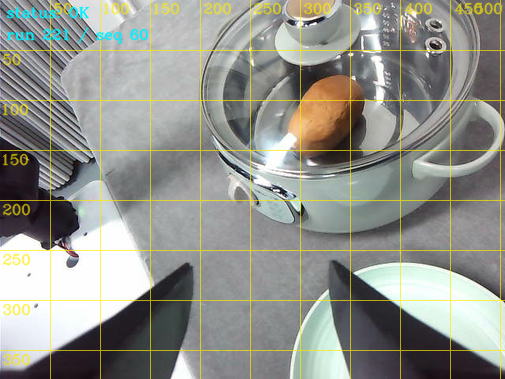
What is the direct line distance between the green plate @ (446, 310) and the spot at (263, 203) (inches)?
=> 7.3
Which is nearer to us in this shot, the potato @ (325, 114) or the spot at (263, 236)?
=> potato @ (325, 114)
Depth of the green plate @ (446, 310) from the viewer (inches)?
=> 12.4
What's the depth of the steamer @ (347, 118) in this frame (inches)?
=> 13.7
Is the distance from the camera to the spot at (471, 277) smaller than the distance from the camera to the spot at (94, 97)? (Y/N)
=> Y.
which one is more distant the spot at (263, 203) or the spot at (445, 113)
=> spot at (263, 203)
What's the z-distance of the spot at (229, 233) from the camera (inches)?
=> 16.7
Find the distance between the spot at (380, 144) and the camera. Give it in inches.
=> 14.9
